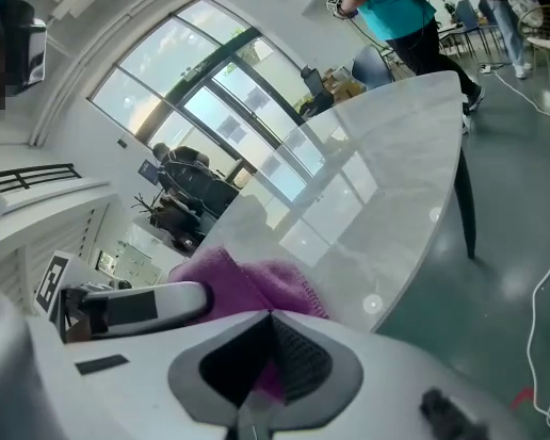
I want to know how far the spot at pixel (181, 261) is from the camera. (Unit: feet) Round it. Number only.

9

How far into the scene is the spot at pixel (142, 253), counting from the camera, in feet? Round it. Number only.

8

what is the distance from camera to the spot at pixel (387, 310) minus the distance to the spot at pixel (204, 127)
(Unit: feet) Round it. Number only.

-9

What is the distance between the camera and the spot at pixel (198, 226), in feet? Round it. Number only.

9

